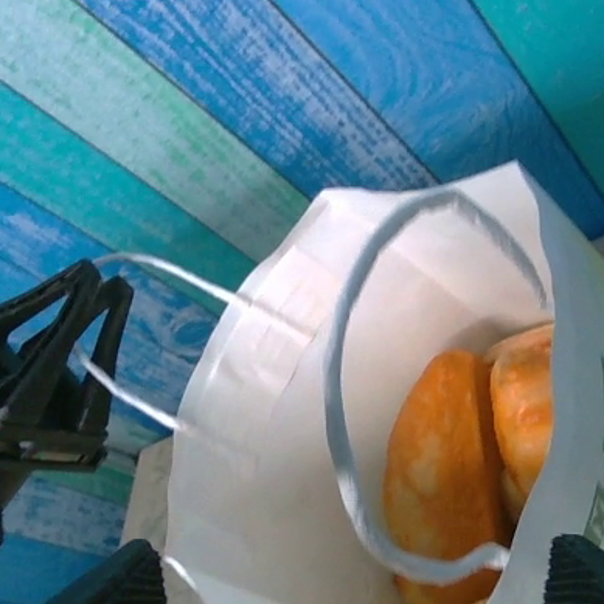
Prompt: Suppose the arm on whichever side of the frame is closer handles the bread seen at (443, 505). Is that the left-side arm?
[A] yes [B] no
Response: B

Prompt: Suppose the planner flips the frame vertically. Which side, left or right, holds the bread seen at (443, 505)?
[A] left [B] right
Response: B

